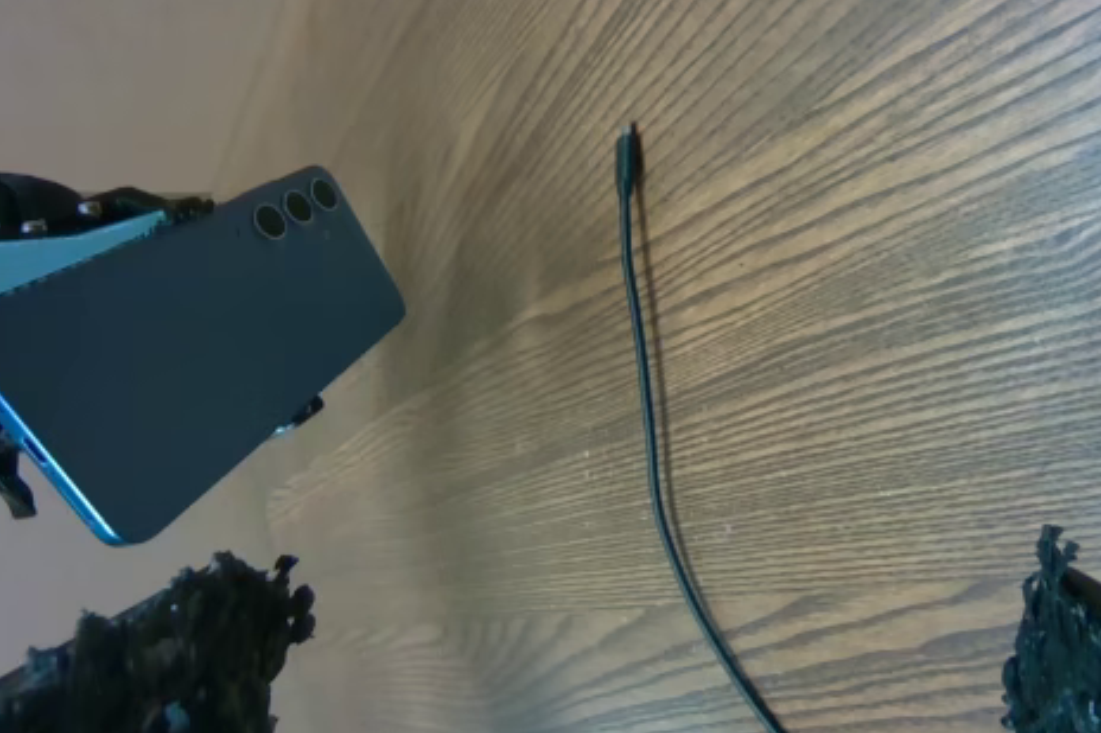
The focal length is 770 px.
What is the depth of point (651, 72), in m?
0.33
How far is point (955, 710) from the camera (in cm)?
25.1
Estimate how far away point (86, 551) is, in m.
0.82
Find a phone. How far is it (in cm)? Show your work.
Pixel: (138, 361)
Opposite edges: (121, 248), (275, 428)
Span in pixels = √((275 − 121)² + (428 − 248)²) = 237 px
Actual span ≈ 7.4 cm
Distance from the camera = focal length × actual span ÷ span in pixels = 770 × 7.4 ÷ 237 = 24.0 cm
